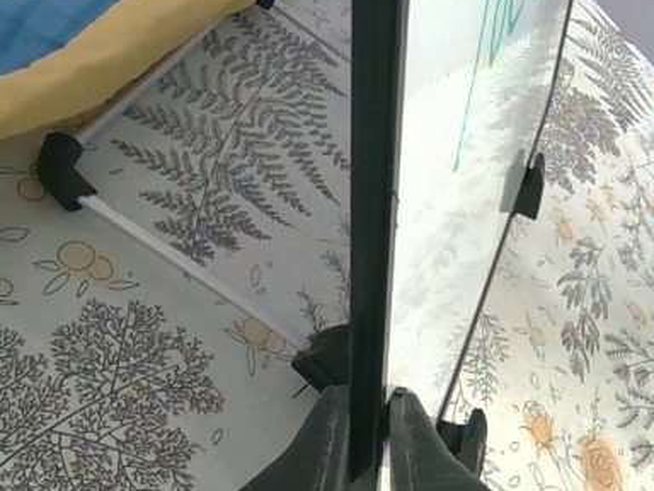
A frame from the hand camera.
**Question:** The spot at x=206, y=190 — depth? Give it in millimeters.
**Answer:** It's roughly 269mm from the lens.

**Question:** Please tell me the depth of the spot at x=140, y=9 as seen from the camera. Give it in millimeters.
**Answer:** The depth is 257mm.

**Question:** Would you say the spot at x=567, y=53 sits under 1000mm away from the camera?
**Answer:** Yes.

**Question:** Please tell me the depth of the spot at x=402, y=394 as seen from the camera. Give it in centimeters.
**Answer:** It's 13.8cm away.

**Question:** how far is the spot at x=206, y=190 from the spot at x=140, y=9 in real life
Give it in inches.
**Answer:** Roughly 2.5in.

